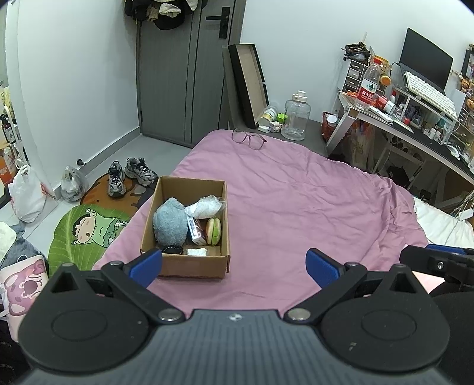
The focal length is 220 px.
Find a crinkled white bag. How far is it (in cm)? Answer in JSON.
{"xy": [204, 205], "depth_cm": 44.7}
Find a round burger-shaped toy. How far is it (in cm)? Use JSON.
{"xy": [214, 230], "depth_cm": 46.2}
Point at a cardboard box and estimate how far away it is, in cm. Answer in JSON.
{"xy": [193, 263], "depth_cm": 37.3}
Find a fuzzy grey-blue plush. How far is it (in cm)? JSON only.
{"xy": [170, 225], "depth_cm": 42.7}
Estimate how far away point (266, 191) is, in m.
0.647
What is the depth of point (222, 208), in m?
0.465
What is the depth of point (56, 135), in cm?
95.4
